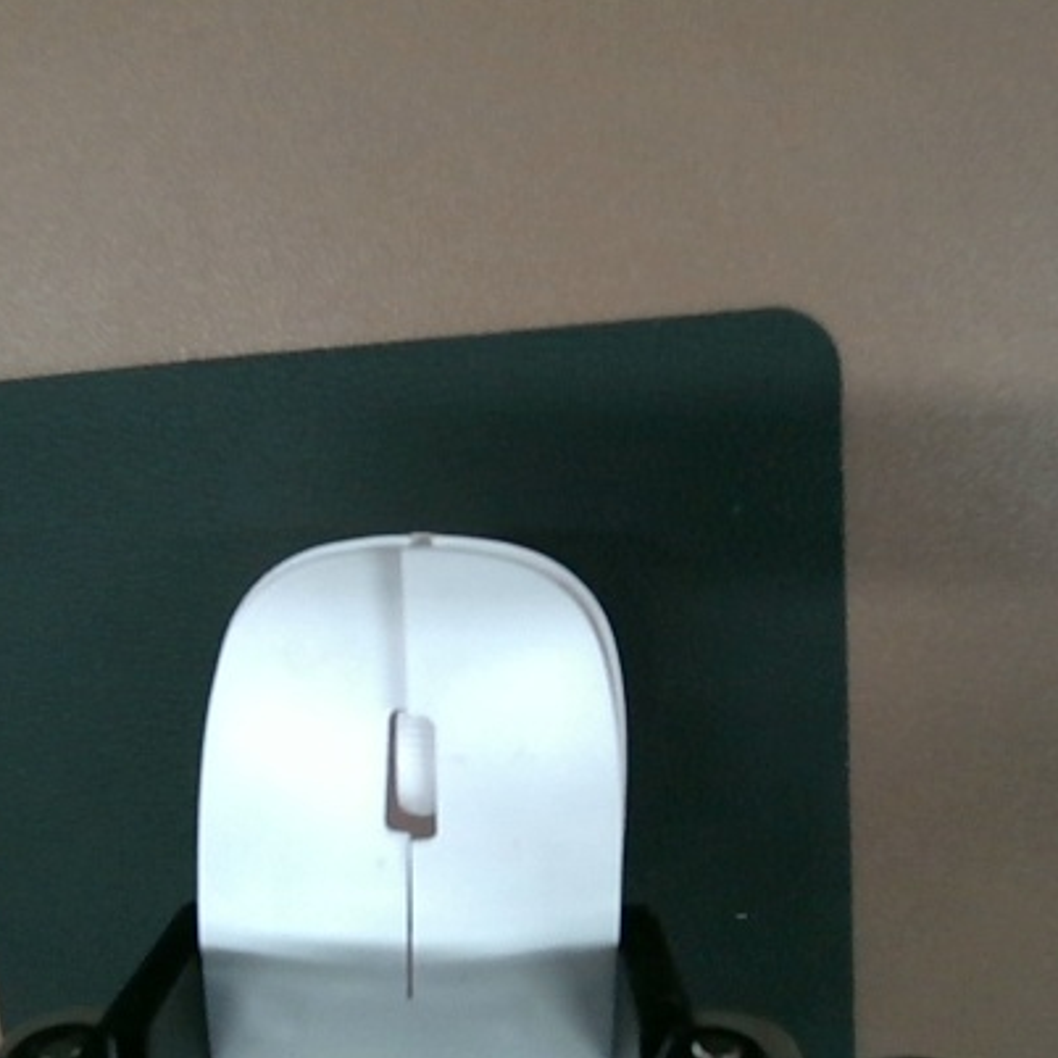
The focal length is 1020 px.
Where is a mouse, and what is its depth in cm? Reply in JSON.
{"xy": [409, 798], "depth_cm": 14.1}
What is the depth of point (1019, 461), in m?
0.17
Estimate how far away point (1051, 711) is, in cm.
17.9
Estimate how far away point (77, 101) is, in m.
0.17
